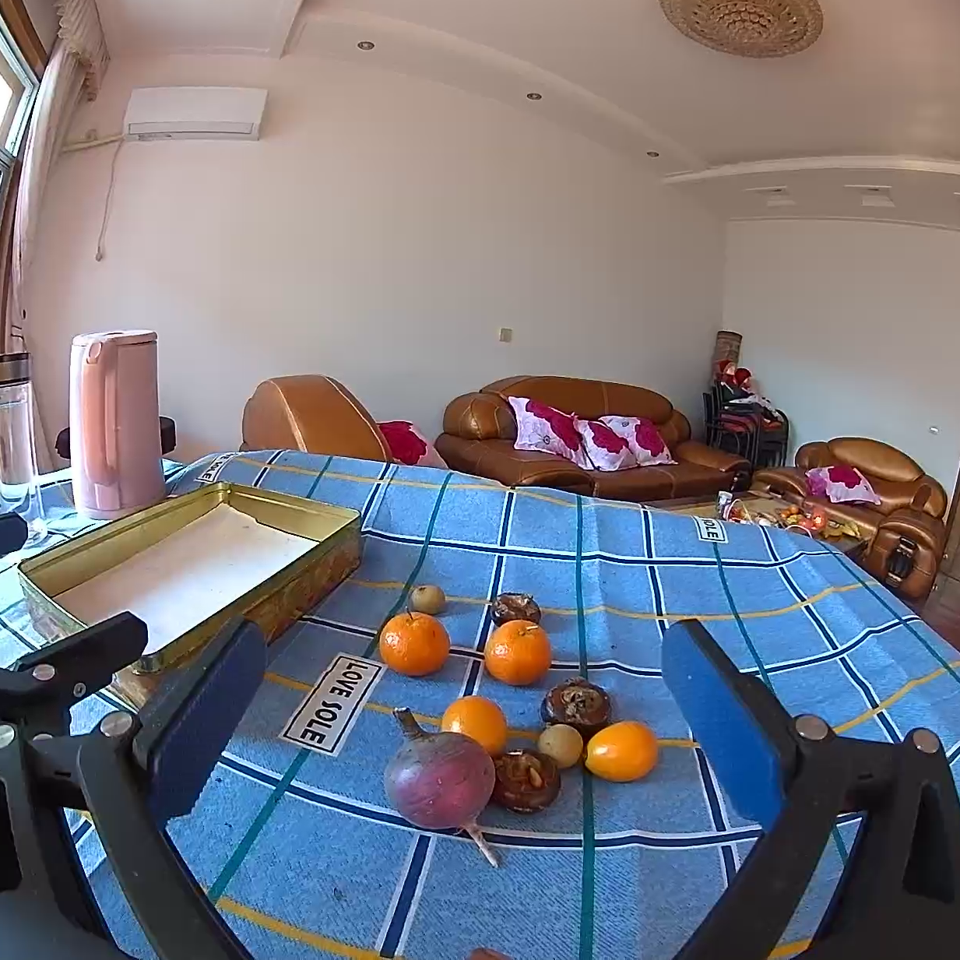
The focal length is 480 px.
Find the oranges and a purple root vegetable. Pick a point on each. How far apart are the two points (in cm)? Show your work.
Oranges: pixel (414, 643), depth ≈ 30.1 cm
Purple root vegetable: pixel (441, 779), depth ≈ 17.8 cm
Difference across the image ≈ 3.2 cm
Depth difference = 30.1 - 17.8 = 12.3 cm
Total distance = sqrt(difference across the image^2 + depth difference^2) = sqrt(3.2^2 + 12.3^2) = 12.7 cm
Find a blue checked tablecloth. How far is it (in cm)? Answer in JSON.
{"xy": [613, 571], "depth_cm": 45.0}
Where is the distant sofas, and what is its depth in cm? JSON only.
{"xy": [573, 397], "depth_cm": 307.0}
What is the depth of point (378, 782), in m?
0.214
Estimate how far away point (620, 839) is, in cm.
17.8
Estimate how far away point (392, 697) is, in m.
0.283
